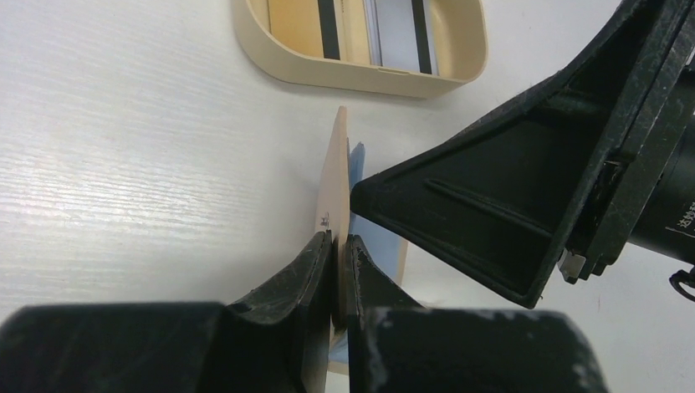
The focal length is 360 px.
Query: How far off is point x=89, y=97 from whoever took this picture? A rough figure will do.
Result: ~194 millimetres
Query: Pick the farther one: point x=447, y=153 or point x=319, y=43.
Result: point x=319, y=43
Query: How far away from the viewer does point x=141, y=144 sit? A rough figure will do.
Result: ~203 millimetres
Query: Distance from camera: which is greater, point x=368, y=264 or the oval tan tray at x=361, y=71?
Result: the oval tan tray at x=361, y=71
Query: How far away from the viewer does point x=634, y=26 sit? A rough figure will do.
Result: ~97 millimetres
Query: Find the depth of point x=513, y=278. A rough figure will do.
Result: ~120 millimetres
